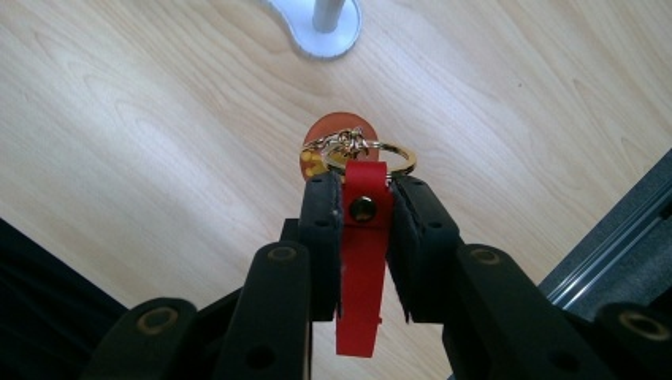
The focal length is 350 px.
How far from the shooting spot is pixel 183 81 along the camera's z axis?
0.282 metres

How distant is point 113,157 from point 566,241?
0.427m

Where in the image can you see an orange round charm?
(338, 121)

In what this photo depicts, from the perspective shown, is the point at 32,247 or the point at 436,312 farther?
the point at 32,247

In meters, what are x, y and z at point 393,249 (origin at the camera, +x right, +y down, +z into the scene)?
(0.017, 0.017, 0.098)

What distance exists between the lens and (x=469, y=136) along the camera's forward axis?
1.021ft

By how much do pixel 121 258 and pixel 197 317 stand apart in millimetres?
293

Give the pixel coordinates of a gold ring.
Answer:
(370, 155)

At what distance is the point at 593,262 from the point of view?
1.226 meters

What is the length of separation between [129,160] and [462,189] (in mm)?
294

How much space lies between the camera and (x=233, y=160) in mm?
296

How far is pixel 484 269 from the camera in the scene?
6.9 cm

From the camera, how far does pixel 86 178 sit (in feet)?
0.947

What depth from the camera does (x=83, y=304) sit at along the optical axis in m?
0.312

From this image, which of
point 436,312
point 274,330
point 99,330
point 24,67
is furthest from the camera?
point 99,330

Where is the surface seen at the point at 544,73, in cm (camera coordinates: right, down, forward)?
(18.9, -10.6, 30.7)

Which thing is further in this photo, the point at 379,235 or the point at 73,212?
the point at 73,212

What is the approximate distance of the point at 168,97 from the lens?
283 millimetres

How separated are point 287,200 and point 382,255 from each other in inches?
8.26
